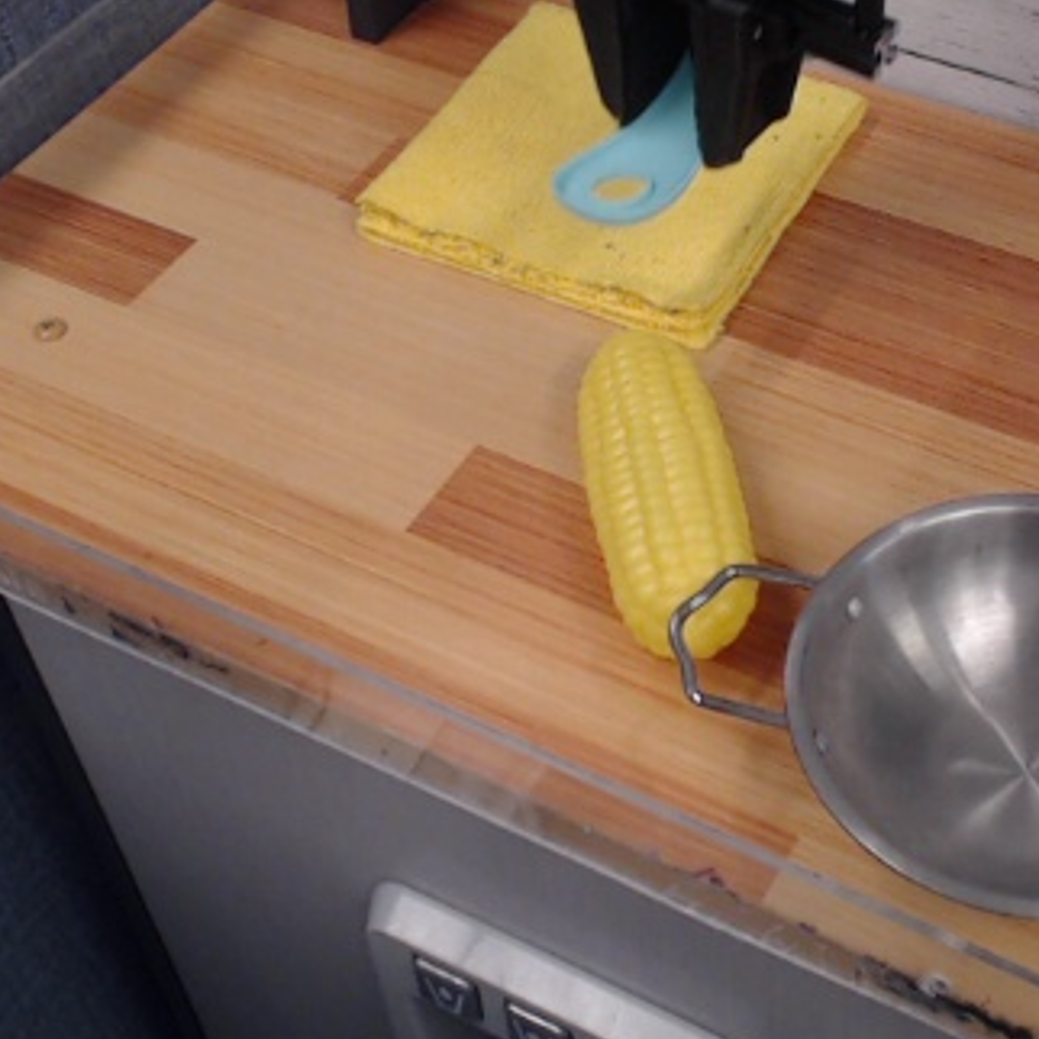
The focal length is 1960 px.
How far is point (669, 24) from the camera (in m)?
0.47
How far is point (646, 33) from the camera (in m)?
0.46
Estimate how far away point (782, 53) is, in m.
0.43
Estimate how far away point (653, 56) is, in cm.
46.6
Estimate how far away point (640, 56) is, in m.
0.46
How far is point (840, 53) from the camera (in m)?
0.42
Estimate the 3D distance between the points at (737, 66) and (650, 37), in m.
0.04
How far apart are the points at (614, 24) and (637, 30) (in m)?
0.01
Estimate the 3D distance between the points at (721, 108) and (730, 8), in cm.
2.8
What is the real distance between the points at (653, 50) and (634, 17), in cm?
1.5
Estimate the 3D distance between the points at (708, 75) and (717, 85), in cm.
0.3
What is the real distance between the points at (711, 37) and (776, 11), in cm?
1.5
